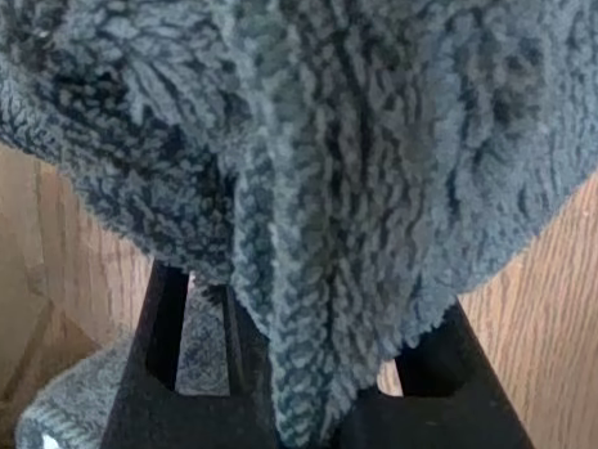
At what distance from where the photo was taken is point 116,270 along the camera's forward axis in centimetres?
49.4

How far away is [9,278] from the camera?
49.1cm

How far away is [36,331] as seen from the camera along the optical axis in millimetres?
509

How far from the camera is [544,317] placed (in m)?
0.537

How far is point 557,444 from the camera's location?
595mm

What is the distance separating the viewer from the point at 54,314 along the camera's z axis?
50.4 centimetres
